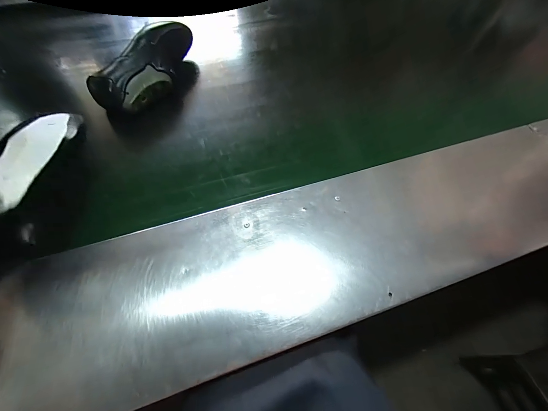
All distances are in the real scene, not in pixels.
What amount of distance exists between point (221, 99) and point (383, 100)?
52.37 inches

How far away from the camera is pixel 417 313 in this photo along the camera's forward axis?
3.672ft

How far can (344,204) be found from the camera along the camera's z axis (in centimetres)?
45.2

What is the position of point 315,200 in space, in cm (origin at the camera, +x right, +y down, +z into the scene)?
(6.8, -0.8, 45.3)

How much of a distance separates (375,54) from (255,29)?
3.216ft

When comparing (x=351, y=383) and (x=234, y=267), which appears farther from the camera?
(x=234, y=267)

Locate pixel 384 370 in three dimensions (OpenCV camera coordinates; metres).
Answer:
(0.441, 0.660, 1.091)

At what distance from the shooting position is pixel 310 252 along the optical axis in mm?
410

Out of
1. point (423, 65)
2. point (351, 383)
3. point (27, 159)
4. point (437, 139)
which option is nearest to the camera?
point (351, 383)

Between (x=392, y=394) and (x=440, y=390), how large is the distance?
17.1cm

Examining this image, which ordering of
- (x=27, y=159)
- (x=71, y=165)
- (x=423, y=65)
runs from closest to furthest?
(x=27, y=159) → (x=71, y=165) → (x=423, y=65)

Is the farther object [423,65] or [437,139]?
[437,139]

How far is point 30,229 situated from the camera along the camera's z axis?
1.114 feet

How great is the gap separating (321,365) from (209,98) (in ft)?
1.795

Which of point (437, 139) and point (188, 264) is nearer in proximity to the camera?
point (188, 264)

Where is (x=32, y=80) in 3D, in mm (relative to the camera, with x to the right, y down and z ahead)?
(-1124, -582, 1269)

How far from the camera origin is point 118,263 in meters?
0.380

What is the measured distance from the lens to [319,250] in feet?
1.347

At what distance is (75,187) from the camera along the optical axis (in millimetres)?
424

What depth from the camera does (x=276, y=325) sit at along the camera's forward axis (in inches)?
14.03

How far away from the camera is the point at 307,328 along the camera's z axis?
359mm

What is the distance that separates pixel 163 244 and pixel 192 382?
7.07 inches

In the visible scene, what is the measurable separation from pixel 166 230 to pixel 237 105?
330 mm
